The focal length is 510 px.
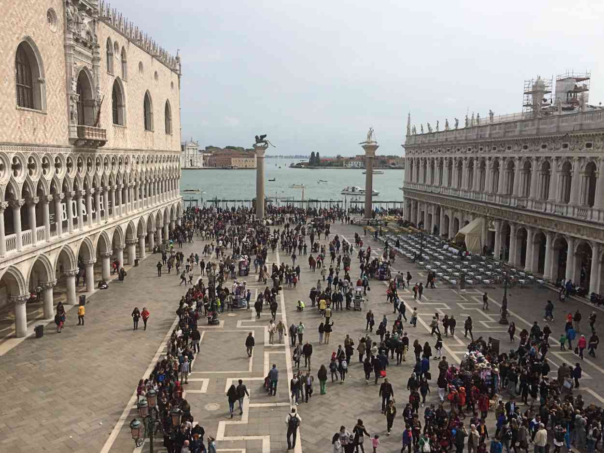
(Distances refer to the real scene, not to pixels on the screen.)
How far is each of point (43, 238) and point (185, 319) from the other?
8022 mm

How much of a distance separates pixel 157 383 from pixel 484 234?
32.0 metres

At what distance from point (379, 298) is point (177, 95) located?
108ft

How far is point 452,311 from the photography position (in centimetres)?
2680

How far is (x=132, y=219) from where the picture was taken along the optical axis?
3678cm

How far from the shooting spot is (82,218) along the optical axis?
91.2 ft

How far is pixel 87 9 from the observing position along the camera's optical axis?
91.0ft

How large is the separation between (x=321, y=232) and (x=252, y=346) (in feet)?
109

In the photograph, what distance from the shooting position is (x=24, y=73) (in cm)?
2259

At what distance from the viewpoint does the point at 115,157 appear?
33281 millimetres

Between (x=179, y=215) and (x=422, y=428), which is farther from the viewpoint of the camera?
(x=179, y=215)

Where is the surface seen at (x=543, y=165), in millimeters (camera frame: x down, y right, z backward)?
(-4087, 16187, -34406)

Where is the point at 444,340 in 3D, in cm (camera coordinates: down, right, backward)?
(497, 625, -2247)

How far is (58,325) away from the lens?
2275 centimetres

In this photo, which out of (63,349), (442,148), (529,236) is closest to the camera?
(63,349)

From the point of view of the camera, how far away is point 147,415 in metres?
12.3

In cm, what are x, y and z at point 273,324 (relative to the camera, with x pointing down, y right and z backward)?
(458, -133, -2398)

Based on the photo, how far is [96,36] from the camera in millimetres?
29000

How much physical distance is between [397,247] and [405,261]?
4.94 m

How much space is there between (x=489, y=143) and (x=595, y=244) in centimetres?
1548

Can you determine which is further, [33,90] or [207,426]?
[33,90]

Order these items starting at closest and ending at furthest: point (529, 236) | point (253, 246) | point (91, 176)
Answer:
point (91, 176) < point (529, 236) < point (253, 246)

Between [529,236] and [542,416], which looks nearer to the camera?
[542,416]
